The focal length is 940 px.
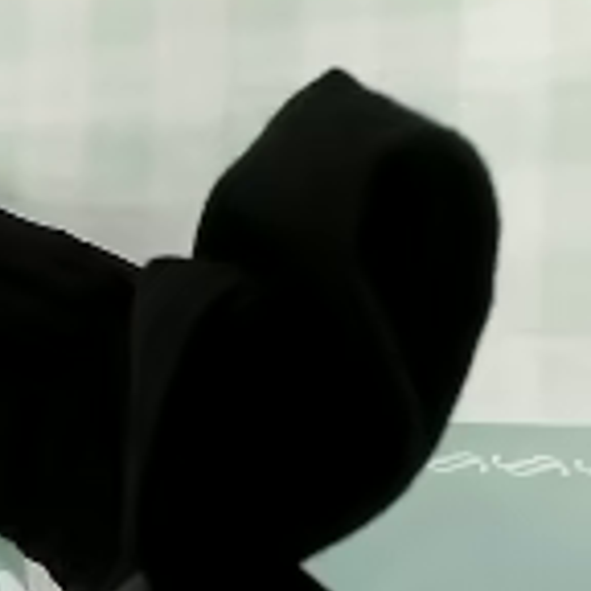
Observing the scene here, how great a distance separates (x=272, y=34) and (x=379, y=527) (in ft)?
0.837

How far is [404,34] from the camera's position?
1.576 ft

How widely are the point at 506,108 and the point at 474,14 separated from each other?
0.050 m

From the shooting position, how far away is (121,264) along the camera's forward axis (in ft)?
1.609

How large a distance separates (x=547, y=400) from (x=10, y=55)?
1.139 feet

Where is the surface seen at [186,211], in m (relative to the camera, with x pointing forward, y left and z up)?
(0.495, 0.057, 0.044)

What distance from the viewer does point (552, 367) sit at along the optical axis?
0.442 m

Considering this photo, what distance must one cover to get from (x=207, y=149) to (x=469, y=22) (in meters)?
0.141

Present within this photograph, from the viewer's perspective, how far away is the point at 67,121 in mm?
522

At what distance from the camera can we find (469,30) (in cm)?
47.3

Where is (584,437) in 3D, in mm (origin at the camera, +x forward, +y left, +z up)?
(435, -130, -64)

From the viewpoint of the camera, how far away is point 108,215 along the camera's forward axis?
0.505 m

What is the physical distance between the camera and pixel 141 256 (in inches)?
19.58

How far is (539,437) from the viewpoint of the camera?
43.9 centimetres

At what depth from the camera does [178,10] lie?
514 mm

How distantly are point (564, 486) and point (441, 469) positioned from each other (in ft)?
0.179

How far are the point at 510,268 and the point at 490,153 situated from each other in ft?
0.183

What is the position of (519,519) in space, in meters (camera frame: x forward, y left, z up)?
(0.436, -0.103, -0.103)
